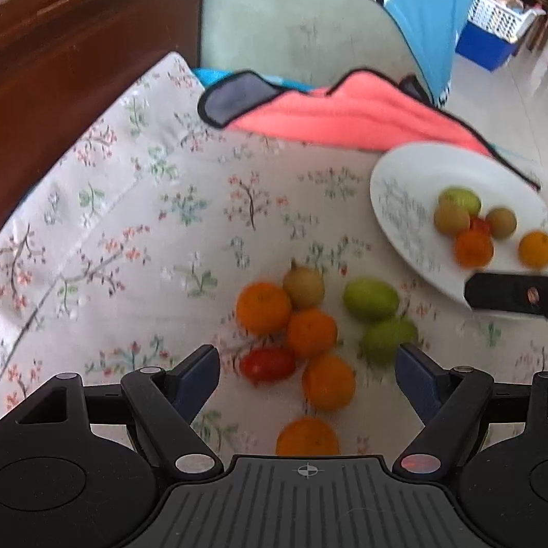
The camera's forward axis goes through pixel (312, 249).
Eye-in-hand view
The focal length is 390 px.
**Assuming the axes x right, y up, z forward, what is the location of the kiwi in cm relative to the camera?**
-0.4, -1.6, 23.5

